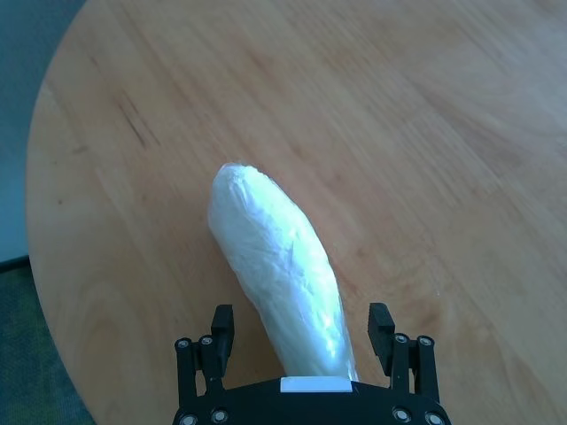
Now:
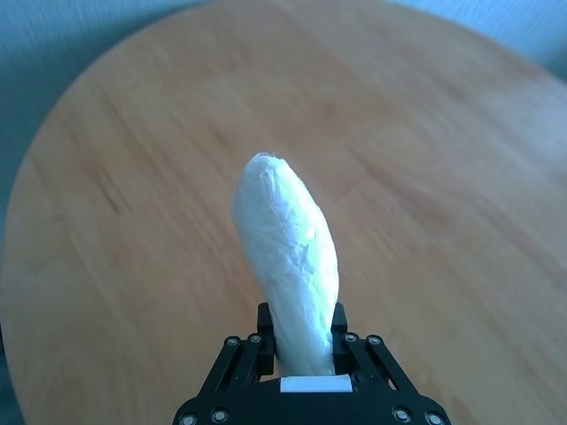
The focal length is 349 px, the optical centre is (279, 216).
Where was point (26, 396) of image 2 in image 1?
[60, 333]
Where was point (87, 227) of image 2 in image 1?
[112, 161]
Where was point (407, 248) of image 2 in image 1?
[470, 191]
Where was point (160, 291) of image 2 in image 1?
[193, 232]
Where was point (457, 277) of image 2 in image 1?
[528, 226]
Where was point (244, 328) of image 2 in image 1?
hidden
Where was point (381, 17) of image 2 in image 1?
out of view
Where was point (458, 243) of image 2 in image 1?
[531, 187]
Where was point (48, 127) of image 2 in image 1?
[65, 49]
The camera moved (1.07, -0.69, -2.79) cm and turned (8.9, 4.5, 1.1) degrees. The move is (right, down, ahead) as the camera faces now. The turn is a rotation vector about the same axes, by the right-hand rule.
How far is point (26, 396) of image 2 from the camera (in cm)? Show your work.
Same point in image 1: (60, 333)
Lens distortion: small
With the camera's turn undone = (60, 333) rotated by (-8.9, -4.5, -1.1) degrees = (5, 411)
Shift in x = 5 − 26 = -21 px
Pixels from centre = 5 − 279 = -274 px
Depth = (focal length × move right − pixels from centre × move ahead) ÷ shift = (349 × 1.07 − (-274) × (-2.79)) ÷ (-21) = (373.43 − 764.46) ÷ (-21) = -391.03 ÷ (-21) = 18.6 cm
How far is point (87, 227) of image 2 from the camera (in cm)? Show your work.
Same point in image 1: (112, 161)
Lens distortion: small
With the camera's turn undone = (112, 161) rotated by (-8.9, -4.5, -1.1) degrees = (79, 218)
Shift in y = 218 − 227 = -9 px, too small to triangulate
Depth by eye ≈ 24.4 cm
